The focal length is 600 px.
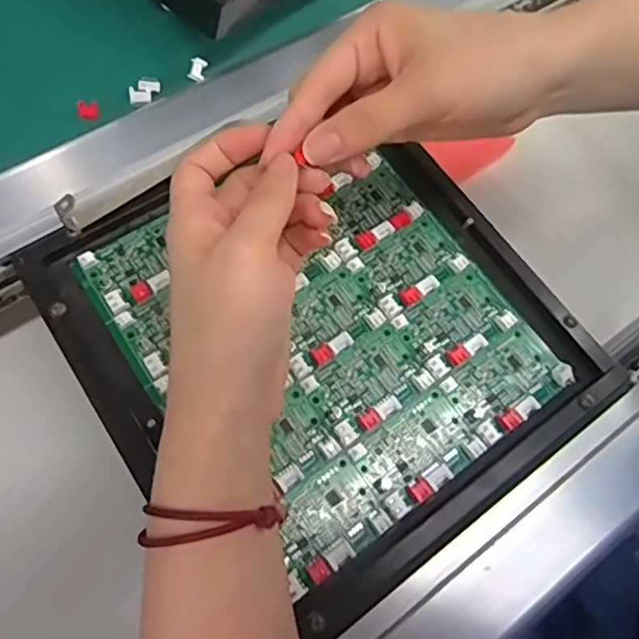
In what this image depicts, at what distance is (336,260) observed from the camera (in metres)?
0.32

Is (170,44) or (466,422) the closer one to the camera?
(466,422)

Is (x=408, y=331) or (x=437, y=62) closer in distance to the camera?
(x=437, y=62)

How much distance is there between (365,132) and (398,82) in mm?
22

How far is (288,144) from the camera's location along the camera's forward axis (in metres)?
0.24

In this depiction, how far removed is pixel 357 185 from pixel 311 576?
0.20m

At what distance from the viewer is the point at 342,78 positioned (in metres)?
0.24

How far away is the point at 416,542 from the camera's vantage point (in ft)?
0.91

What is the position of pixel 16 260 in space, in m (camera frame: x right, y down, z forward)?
(-0.152, -0.030, 0.292)

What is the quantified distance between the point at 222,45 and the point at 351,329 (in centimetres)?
19.2

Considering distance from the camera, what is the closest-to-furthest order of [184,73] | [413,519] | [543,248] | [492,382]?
[413,519]
[492,382]
[184,73]
[543,248]

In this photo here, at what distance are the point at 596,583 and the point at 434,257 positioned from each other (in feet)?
0.72

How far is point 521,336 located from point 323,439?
0.12m

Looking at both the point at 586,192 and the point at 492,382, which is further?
the point at 586,192

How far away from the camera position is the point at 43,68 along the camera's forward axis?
0.36 metres

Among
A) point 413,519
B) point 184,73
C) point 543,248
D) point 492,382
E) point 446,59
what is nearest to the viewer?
point 446,59

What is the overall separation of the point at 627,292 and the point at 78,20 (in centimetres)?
42.5

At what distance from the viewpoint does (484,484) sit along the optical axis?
11.24 inches

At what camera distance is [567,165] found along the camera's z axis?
1.590 feet

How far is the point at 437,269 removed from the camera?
13.05 inches

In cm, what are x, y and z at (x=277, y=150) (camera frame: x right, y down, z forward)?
(-1.7, -6.8, 23.7)

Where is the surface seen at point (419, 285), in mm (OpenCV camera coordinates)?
(52, -19, 323)

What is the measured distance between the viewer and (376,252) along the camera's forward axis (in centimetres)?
33.0
